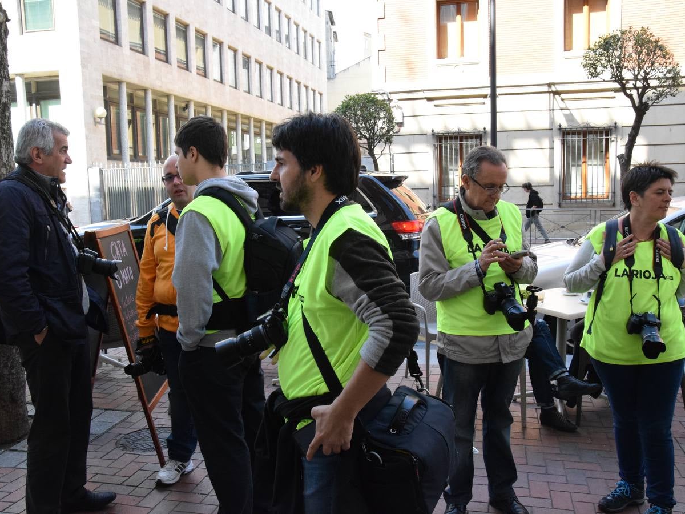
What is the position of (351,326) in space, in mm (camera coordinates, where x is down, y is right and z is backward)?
(209, 28, -1956)

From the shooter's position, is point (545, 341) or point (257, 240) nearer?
point (257, 240)

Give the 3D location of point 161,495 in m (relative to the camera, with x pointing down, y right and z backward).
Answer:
(1.39, -1.06, -3.82)

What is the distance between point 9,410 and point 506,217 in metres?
3.56

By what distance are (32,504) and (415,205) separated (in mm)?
5999

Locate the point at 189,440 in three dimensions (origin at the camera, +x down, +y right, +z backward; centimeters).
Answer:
(113, -95, -404)

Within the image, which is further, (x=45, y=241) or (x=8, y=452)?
(x=8, y=452)

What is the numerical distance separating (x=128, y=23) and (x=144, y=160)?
5.66m

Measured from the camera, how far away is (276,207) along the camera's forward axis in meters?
8.62

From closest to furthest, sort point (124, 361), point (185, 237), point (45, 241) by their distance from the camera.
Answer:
1. point (185, 237)
2. point (45, 241)
3. point (124, 361)

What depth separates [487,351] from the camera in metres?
3.29

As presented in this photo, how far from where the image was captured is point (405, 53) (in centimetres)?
1983

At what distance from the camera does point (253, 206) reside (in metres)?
3.03

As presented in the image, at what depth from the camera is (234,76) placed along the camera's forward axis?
36.3 m

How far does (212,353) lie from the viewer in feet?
9.45

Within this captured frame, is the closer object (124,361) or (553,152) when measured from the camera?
(124,361)

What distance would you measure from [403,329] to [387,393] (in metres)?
0.31

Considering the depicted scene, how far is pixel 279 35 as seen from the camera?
140ft

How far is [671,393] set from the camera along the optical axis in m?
3.29

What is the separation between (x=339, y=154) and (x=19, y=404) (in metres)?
3.63

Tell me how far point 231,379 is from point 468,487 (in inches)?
54.8

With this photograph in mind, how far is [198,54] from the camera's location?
32.7 meters

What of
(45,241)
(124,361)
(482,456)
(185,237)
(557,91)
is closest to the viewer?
(185,237)
